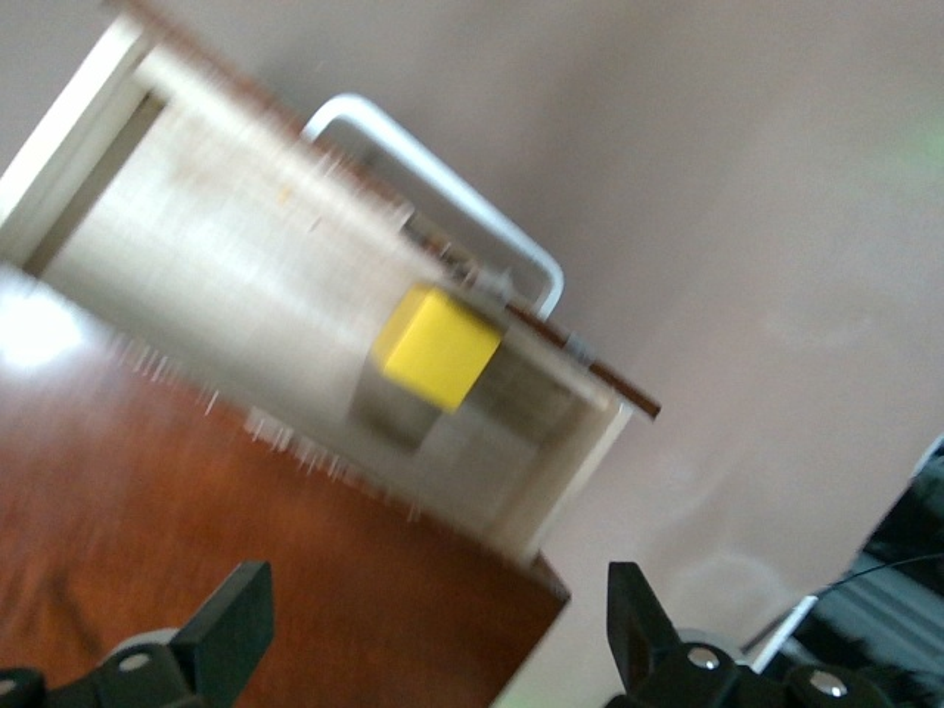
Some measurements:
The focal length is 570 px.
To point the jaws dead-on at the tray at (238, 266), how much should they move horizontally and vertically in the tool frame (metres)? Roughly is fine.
0.12m to the left, 0.10m up
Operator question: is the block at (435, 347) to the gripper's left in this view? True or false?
true
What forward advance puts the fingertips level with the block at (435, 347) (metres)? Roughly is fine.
0.15m
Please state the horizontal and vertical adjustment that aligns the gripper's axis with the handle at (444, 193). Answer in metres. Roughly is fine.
0.01m to the left, 0.15m up
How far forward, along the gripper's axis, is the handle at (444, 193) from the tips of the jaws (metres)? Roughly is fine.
0.19m
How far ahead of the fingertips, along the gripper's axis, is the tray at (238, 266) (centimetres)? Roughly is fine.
16cm
